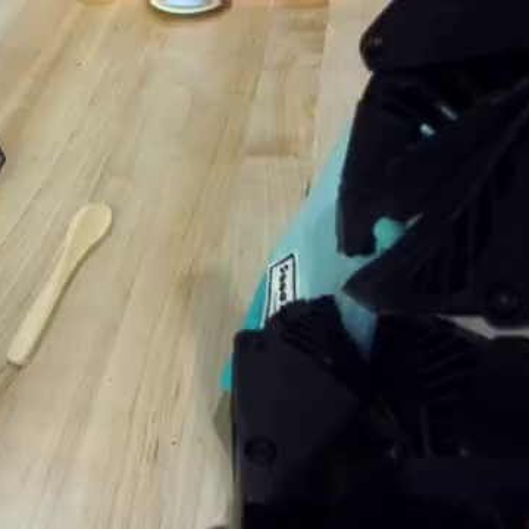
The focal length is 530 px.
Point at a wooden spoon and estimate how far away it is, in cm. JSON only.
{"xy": [60, 279], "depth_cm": 30.6}
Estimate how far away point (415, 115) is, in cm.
16.8
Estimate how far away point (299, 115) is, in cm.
37.9
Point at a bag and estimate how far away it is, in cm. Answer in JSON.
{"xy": [310, 234], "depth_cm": 19.1}
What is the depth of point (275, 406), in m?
0.11
